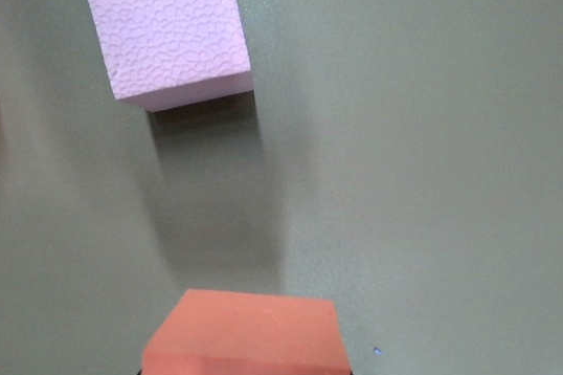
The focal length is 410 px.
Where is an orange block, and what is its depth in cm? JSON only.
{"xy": [245, 372], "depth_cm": 11.6}
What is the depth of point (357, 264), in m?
0.254
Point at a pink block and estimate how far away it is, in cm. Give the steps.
Location: (169, 26)
Edges: (100, 45), (238, 15)
Span in pixels = sqrt((238 - 100)^2 + (45 - 15)^2) = 141 px
Actual span: about 5.8 cm
Depth = focal length * actual span / span in pixels = 410 * 5.8 / 141 = 16.9 cm
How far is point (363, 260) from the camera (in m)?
0.253
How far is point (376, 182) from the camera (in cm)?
24.5
